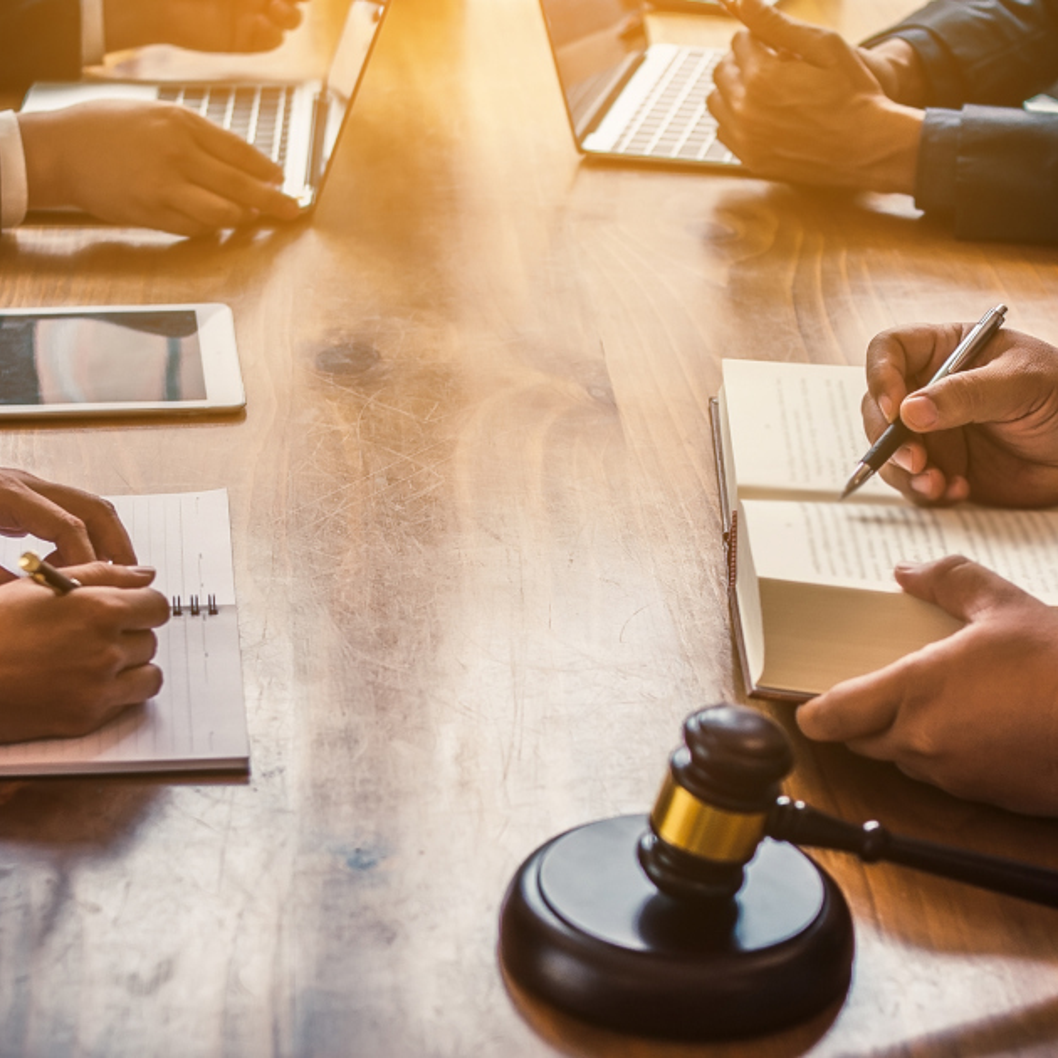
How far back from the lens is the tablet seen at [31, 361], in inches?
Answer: 41.7 in.
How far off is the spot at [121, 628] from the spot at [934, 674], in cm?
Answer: 31.4 cm.
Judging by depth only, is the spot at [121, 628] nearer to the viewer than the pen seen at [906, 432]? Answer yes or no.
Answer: Yes.
